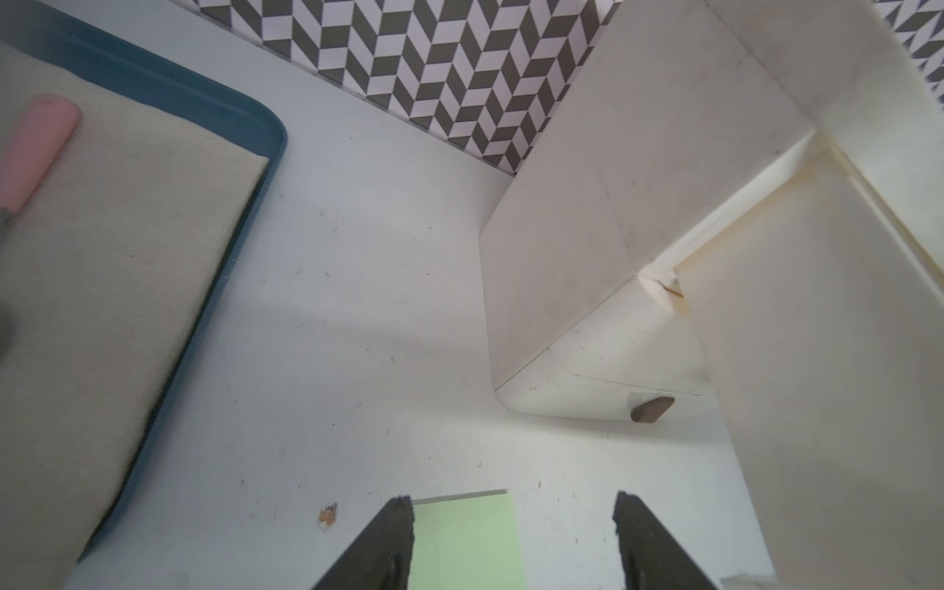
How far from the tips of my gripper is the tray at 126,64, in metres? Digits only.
0.37

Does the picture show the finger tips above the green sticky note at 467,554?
yes

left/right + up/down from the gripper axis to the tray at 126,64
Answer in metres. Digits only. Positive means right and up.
[-0.27, 0.13]

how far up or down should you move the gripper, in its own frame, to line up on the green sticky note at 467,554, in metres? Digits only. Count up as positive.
-0.13

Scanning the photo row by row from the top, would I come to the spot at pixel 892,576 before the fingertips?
no

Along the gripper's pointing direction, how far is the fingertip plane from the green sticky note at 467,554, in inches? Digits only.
2

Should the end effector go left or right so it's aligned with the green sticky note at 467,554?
left

